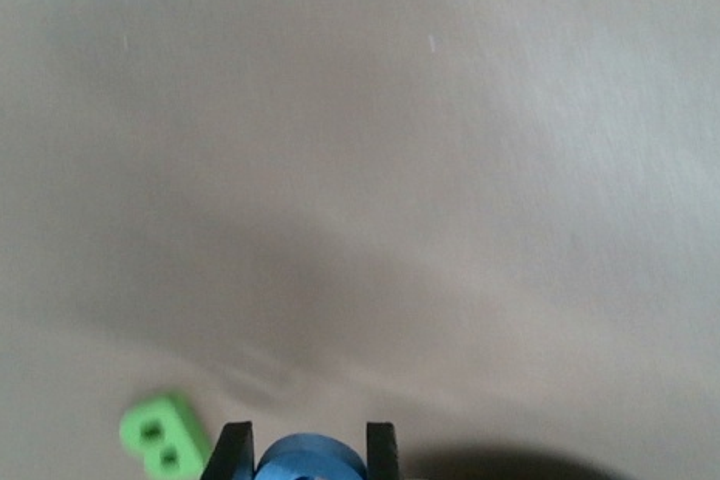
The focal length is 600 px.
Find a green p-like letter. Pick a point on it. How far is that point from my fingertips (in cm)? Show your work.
Where the fingertips would meet: pixel (307, 454), depth ≈ 16.4 cm
Green p-like letter: pixel (163, 431), depth ≈ 21.9 cm
Forward = object depth - fingertip depth = 21.9 - 16.4 = 5.5 cm
Right of the fingertips ≈ -5.7 cm
Down from the fingertips ≈ 1.2 cm
Distance = sqrt(forward^2 + right^2 + down^2) = sqrt(5.5^2 + (-5.7)^2 + 1.2^2) = 8.0 cm
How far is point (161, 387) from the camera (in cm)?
21.6
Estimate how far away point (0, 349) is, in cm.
21.9
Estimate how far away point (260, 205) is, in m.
0.194
